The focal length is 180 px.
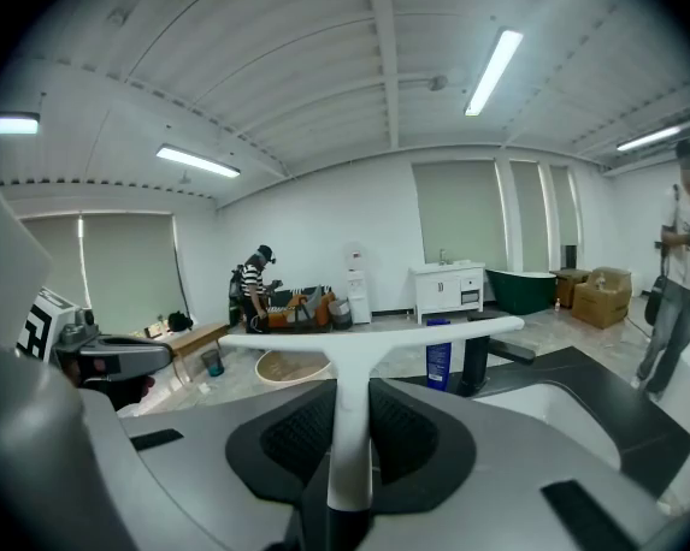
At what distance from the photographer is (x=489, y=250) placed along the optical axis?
2538 mm

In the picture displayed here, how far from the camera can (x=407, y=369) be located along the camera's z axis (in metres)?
1.519

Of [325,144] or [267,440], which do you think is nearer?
[267,440]

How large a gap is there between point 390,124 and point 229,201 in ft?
10.591

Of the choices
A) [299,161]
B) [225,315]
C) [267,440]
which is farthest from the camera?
[225,315]

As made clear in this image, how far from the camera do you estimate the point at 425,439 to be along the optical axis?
6.0 centimetres

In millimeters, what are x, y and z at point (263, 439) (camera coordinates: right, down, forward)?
(-39, 74, 61)

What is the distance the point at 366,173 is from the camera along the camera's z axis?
2807 millimetres

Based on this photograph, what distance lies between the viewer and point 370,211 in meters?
2.870

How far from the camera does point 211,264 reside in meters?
3.285

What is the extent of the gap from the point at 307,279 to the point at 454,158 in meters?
3.284

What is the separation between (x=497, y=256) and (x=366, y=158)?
276.9 centimetres

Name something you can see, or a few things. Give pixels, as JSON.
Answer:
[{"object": "squeegee", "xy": [349, 374]}]

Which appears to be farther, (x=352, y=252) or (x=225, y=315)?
(x=225, y=315)

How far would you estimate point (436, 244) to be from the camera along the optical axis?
2.722 m

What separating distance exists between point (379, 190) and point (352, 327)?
2237mm

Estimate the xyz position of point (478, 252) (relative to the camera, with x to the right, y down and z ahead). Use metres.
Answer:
(2.201, -0.423, 2.581)

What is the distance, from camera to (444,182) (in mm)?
2577
